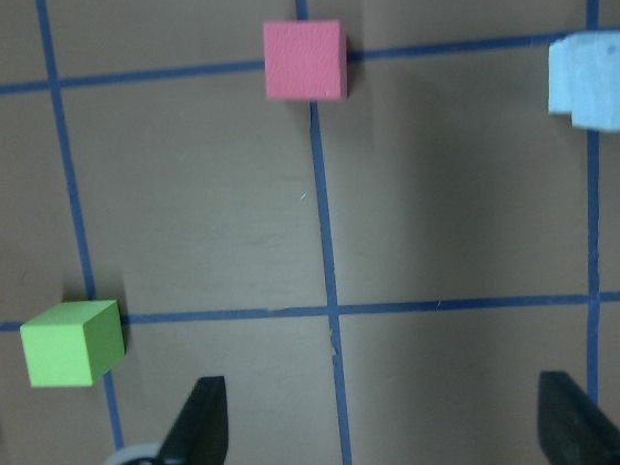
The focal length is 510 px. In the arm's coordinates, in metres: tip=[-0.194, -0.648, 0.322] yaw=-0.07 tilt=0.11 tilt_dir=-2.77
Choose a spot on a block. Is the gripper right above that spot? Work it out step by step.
Block: at (73, 342)
Going straight down, the gripper lands at: (386, 209)
Offset right in the image ≈ -0.277 m
Offset up in the image ≈ -0.111 m
Image right, in the arm's axes = (cos(yaw), sin(yaw)) = (cos(-0.07), sin(-0.07)) = (0.998, -0.070)
Image up, in the arm's axes = (-sin(yaw), cos(yaw)) = (0.070, 0.998)
Move = offset right × image right + offset up × image up = -0.277 × (0.998, -0.070) + (-0.111) × (0.070, 0.998) = (-0.284, -0.091) m
New position = tip + move = (-0.194, -0.648) + (-0.284, -0.091) = (-0.478, -0.739) m
Distance to move = √((-0.284)² + (-0.091)²) = 0.298 m
Lined up (within 0.02 m)? 0.298 ≥ 0.02, so no
